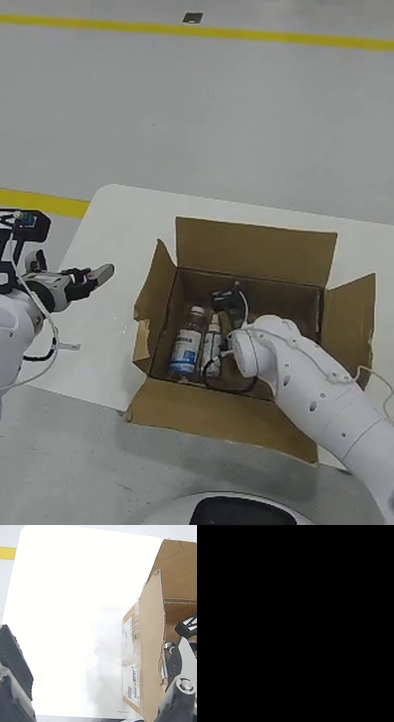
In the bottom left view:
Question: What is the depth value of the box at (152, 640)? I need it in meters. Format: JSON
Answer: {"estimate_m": 0.249}

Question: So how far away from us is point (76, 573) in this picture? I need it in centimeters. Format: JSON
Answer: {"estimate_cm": 51.9}

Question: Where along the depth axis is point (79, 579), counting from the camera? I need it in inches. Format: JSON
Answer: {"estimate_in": 20.3}

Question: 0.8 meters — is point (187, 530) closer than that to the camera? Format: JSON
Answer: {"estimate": false}

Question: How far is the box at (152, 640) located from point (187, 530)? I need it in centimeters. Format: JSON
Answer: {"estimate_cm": 157.6}

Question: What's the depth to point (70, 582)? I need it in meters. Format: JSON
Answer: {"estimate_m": 0.509}

